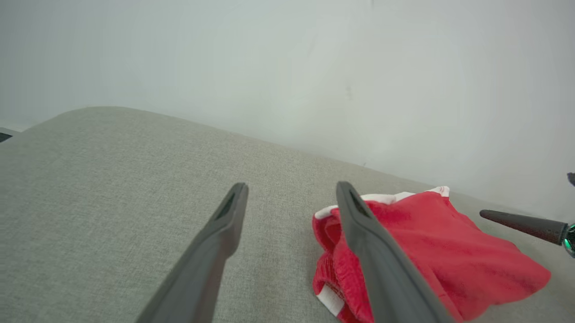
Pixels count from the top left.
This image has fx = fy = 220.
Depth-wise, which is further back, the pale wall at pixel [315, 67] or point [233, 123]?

point [233, 123]

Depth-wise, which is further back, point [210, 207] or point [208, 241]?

point [210, 207]

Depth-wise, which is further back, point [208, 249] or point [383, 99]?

point [383, 99]

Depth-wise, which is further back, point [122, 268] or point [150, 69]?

point [150, 69]

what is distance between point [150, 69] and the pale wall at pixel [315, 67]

36.3 cm

